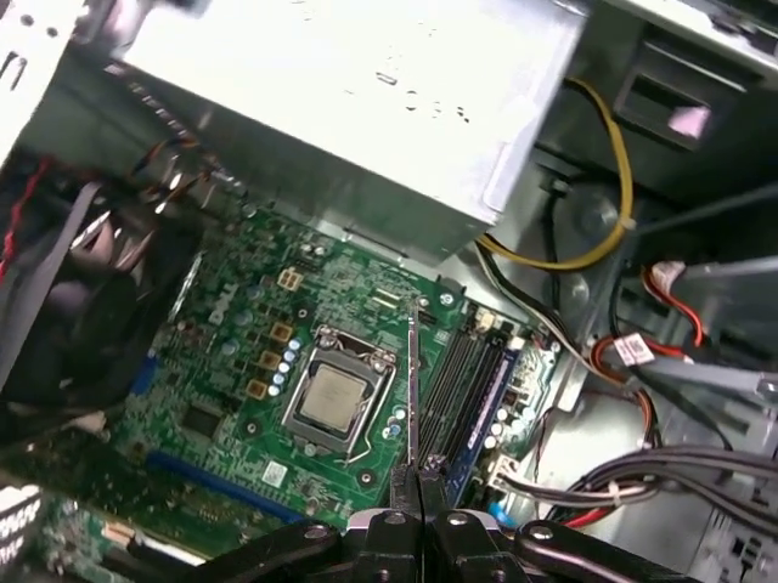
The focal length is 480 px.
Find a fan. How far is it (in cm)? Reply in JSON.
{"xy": [125, 264], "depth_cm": 19.1}
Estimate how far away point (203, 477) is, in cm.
27.8
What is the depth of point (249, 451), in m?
0.288
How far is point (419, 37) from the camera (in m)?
0.155
